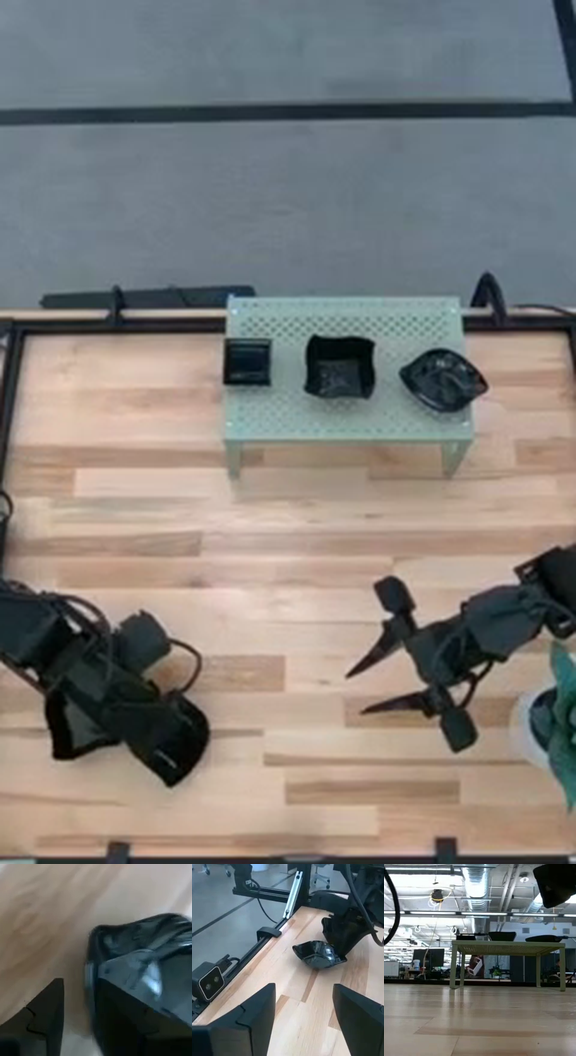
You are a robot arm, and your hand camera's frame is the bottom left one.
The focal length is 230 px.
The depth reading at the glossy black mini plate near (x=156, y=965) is 12.2cm.
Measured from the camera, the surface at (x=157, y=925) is 12.1cm away.
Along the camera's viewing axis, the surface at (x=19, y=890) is 10.3cm out.
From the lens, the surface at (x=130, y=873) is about 13.3cm away.
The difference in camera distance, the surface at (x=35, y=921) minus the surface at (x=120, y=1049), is 3.2cm.
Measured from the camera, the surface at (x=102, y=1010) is 9.4cm away.
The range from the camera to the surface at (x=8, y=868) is 9.8cm.
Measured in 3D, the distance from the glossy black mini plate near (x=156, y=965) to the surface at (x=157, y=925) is 2.0cm.
